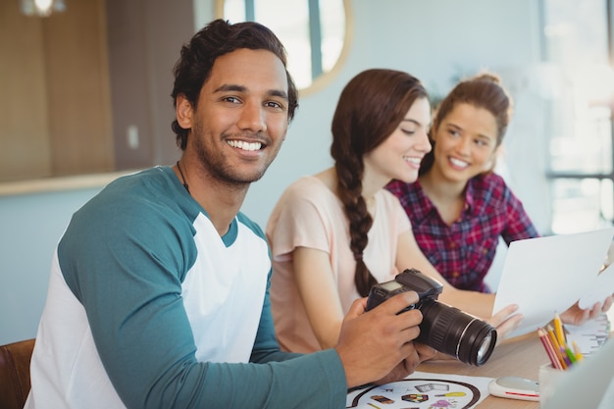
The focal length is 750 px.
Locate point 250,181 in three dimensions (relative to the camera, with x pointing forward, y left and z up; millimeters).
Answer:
(1326, 100, 40)

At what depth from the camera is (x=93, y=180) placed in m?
2.70

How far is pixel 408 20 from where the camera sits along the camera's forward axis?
416 centimetres

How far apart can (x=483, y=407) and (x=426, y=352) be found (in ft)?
0.41

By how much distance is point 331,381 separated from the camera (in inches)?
42.6

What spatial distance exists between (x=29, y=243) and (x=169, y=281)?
160 cm

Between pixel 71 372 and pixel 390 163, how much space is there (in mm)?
1024

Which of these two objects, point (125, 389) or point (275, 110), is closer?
point (125, 389)

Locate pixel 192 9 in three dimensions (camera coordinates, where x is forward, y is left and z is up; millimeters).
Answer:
(2975, 455, 778)

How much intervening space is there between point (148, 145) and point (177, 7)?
624mm

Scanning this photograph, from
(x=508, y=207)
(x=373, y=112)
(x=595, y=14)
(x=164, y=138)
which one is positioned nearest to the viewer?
(x=373, y=112)

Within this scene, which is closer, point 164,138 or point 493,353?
point 493,353

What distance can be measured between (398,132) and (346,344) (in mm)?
863

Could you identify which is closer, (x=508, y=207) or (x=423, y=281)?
(x=423, y=281)

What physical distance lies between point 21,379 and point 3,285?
1.23 metres

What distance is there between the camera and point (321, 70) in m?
3.38

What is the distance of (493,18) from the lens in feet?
16.3

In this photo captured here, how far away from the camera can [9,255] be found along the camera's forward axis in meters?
2.44

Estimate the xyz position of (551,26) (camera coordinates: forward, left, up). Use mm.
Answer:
(5434, -1782, 1292)

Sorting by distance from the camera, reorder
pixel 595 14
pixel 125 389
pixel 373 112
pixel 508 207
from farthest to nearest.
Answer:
pixel 595 14 > pixel 508 207 > pixel 373 112 > pixel 125 389

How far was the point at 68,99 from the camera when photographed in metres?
3.91

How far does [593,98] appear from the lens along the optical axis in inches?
199

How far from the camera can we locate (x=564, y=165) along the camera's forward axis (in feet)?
18.0
